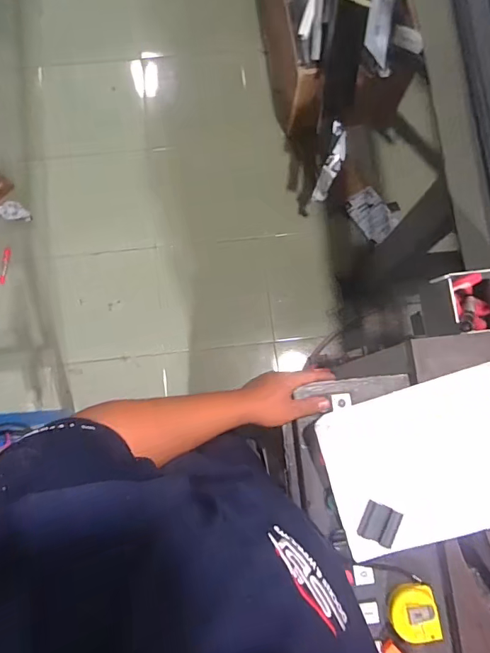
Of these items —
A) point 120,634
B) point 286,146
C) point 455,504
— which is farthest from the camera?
point 286,146

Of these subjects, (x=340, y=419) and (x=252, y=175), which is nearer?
(x=340, y=419)

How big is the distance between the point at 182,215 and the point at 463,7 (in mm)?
1146

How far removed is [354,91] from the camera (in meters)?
1.39

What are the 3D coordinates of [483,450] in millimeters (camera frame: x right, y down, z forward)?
(355, 185, 659)

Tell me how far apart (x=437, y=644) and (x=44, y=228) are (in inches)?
66.09

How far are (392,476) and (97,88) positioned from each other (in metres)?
1.90

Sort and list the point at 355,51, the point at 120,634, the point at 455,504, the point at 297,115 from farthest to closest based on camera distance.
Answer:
the point at 297,115 → the point at 355,51 → the point at 455,504 → the point at 120,634

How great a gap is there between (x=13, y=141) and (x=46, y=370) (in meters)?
0.91

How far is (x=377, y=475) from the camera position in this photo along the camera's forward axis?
0.66 meters

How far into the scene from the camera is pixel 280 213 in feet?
5.73

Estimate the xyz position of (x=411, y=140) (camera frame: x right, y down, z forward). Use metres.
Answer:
(0.661, -0.740, 1.762)

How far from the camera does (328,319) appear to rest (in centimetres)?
164.7

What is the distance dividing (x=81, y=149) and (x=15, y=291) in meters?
0.62

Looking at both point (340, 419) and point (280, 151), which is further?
point (280, 151)

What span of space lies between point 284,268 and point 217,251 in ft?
0.92

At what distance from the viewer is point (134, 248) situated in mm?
1704

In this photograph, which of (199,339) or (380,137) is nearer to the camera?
(199,339)

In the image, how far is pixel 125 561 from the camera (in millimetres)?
178

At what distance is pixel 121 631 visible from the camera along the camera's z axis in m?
0.16

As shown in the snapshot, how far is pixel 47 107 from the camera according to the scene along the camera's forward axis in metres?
1.79

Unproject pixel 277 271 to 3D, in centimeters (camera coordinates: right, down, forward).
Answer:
(13.3, -22.1, 178.2)

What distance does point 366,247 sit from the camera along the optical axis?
1.68 m
